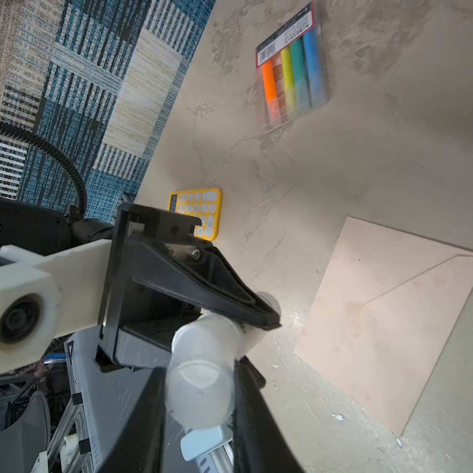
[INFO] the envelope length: 0.161 m.
